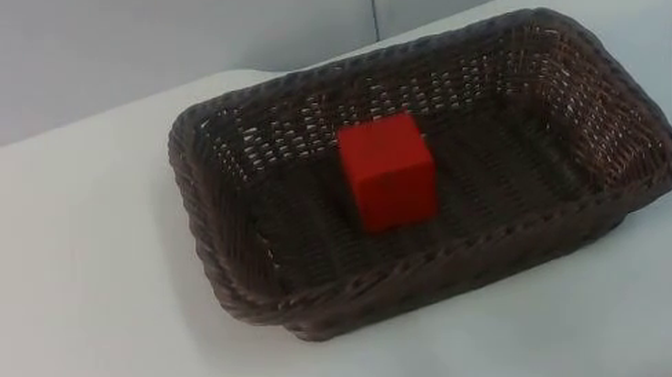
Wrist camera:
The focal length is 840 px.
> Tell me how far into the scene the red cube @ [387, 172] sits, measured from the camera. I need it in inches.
approximately 20.0 inches
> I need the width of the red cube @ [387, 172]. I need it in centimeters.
approximately 5.3 centimeters
